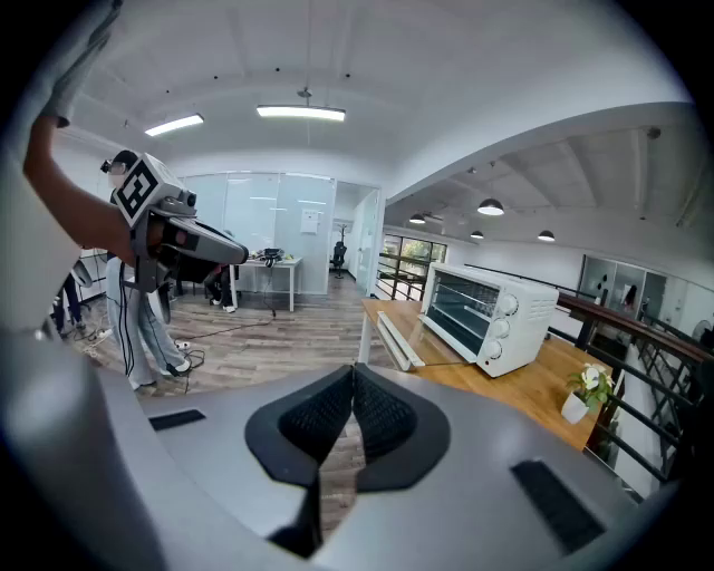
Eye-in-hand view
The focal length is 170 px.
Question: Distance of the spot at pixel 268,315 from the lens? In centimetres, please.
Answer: 229.2

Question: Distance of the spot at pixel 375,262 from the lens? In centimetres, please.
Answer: 370.5

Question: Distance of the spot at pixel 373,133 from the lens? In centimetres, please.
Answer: 282.4

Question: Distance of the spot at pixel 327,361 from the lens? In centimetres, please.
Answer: 149.4

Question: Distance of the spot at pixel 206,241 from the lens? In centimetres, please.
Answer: 14.7

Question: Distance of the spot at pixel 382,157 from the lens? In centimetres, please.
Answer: 313.6

